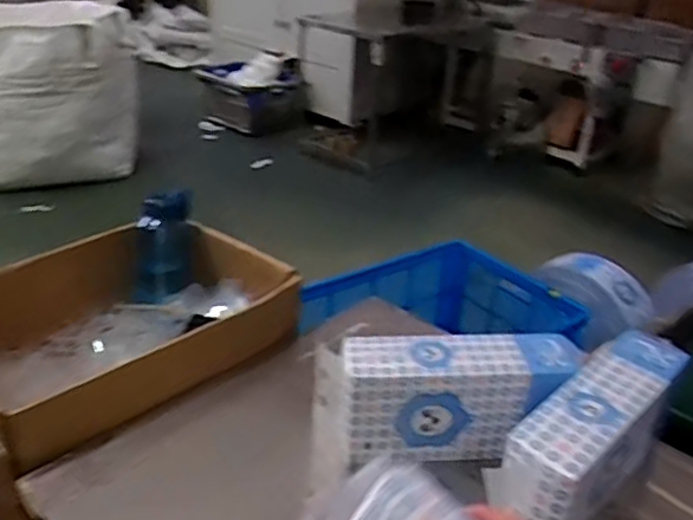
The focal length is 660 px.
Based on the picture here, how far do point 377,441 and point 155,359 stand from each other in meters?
0.371

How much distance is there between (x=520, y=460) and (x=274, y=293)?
592 millimetres

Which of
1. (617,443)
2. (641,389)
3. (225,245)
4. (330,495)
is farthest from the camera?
(225,245)

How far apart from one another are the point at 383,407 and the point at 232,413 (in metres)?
0.310

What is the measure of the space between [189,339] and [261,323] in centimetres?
14.8

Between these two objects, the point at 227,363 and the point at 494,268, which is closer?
the point at 227,363

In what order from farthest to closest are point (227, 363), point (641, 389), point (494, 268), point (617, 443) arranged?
1. point (494, 268)
2. point (227, 363)
3. point (641, 389)
4. point (617, 443)

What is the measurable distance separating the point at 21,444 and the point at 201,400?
0.277 metres

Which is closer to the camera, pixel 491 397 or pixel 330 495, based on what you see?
pixel 330 495

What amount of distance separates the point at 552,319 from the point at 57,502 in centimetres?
196.6

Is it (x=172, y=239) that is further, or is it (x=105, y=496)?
(x=172, y=239)

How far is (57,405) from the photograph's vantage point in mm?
926

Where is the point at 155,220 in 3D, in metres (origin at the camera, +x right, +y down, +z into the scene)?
(-0.415, -0.086, 1.445)

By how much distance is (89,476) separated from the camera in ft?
3.016

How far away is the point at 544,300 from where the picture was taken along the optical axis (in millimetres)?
2450

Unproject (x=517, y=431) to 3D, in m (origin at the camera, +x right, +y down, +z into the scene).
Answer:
(0.211, 0.212, 0.819)

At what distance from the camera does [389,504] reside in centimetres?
57.4

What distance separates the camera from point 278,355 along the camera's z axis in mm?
1213

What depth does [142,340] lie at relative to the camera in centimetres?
132.2

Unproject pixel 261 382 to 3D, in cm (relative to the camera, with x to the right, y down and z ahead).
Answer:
(-15.0, 21.7, 117.6)

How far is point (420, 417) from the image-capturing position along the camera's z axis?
0.946 metres

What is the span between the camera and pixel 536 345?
100.7 centimetres

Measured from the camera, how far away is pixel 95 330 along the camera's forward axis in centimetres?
134.5
